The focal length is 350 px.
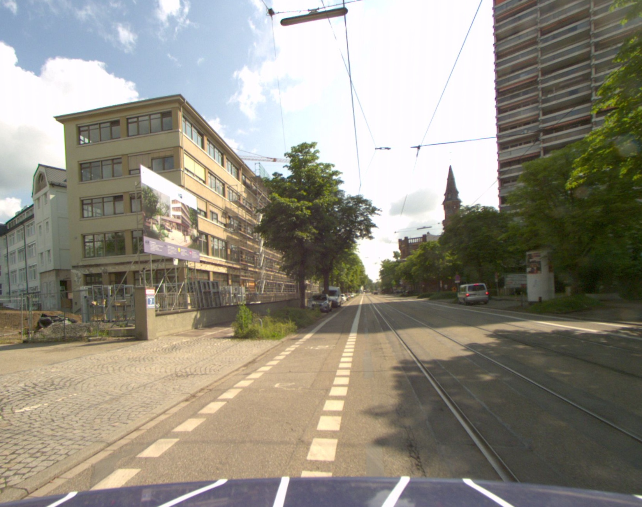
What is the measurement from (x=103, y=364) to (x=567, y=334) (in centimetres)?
1354

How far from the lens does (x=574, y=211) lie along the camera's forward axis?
24213mm

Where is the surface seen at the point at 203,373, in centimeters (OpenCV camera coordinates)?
(-281, 282, 785)

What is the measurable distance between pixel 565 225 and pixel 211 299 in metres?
23.6

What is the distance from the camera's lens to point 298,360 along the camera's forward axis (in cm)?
859

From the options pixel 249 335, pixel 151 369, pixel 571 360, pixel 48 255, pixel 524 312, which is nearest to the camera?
pixel 571 360

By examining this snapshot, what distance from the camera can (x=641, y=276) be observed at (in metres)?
23.9

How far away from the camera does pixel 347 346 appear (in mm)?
10620

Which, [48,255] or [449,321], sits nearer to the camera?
[449,321]

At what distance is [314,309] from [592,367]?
2022cm

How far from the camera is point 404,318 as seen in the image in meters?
19.8

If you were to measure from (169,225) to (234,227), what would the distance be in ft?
122

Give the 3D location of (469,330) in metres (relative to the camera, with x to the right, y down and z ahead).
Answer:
(5.30, 2.84, 13.24)

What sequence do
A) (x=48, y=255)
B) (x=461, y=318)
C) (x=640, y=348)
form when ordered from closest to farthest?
(x=640, y=348)
(x=461, y=318)
(x=48, y=255)

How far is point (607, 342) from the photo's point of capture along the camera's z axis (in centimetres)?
989

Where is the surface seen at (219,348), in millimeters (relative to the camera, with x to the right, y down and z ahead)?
(-3413, 3162, 11224)

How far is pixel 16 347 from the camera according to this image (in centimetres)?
1217

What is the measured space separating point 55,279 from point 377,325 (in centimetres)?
4650

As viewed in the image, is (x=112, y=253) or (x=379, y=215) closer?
(x=379, y=215)

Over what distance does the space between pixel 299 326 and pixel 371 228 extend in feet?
59.3

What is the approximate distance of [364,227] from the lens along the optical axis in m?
33.3

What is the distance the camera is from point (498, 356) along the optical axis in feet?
26.5
